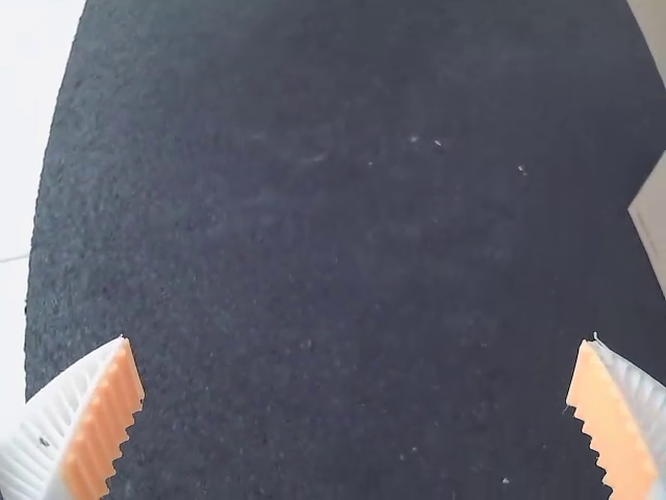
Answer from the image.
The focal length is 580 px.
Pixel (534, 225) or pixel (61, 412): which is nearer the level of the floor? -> pixel (534, 225)
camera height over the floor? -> 319 millimetres
